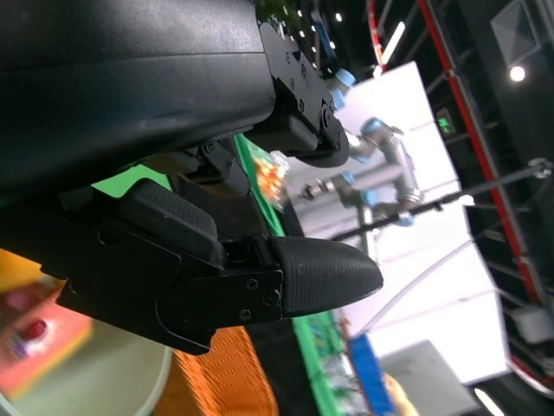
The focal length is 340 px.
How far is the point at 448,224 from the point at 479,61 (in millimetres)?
2017

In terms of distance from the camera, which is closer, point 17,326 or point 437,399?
point 17,326

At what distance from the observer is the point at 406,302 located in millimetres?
2160

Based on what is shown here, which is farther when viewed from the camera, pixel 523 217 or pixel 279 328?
pixel 523 217

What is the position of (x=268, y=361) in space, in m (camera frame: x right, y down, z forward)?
(-0.045, 0.478, 1.054)

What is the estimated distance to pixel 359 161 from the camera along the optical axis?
182.0cm

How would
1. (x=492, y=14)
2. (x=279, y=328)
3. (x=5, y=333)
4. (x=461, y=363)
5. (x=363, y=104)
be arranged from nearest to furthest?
(x=5, y=333)
(x=279, y=328)
(x=363, y=104)
(x=461, y=363)
(x=492, y=14)

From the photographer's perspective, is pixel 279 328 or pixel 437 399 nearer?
pixel 279 328

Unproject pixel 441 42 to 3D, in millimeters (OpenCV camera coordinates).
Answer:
(1554, -1633, 3275)

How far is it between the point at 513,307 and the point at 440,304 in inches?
122.86

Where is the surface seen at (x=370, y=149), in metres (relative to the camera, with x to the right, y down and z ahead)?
(0.455, -0.308, 1.756)

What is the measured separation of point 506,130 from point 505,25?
3.350 feet

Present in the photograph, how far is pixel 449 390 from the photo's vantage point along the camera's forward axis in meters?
1.38

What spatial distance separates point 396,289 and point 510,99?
2.09 metres

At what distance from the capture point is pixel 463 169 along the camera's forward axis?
4.40 m

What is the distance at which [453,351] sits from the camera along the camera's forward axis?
7.374 feet

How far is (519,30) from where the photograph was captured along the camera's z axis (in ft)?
8.31

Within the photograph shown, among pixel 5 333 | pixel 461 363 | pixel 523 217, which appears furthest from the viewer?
pixel 523 217

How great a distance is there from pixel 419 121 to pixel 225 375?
5.963 ft

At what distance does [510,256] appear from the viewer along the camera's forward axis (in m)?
4.52

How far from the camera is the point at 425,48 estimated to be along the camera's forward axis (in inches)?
151.20

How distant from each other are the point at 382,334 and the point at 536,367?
12.359ft

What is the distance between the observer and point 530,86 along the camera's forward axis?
2.68 metres
